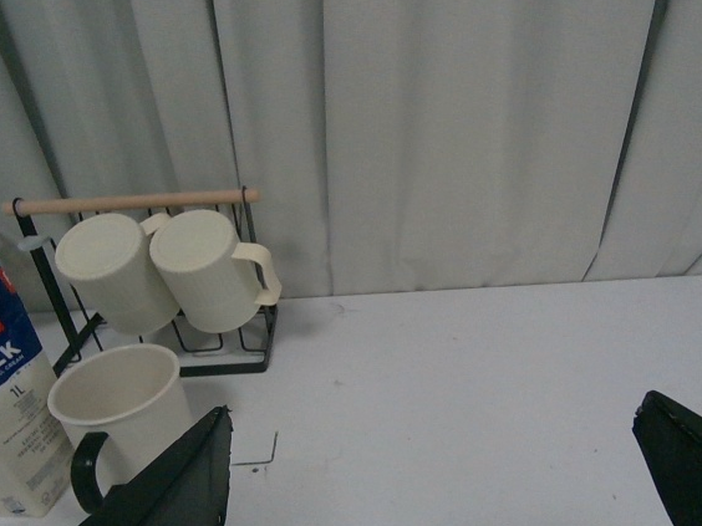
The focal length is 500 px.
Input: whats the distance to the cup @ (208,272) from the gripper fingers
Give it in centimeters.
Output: 35.6 cm from the fingertips.
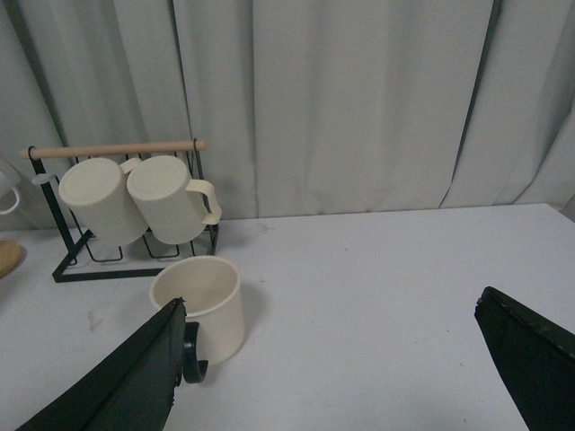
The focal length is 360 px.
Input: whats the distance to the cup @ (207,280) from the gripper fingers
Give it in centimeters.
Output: 35.2 cm from the fingertips.
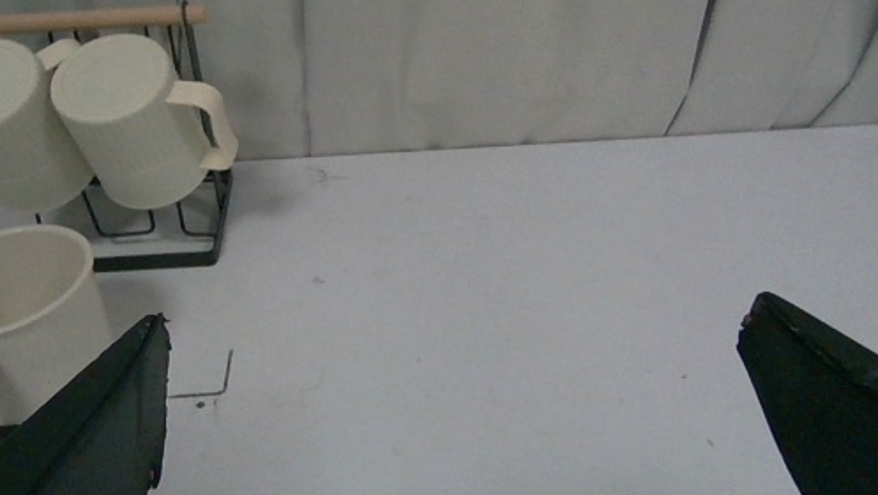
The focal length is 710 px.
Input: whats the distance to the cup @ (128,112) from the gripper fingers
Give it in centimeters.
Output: 35.2 cm from the fingertips.
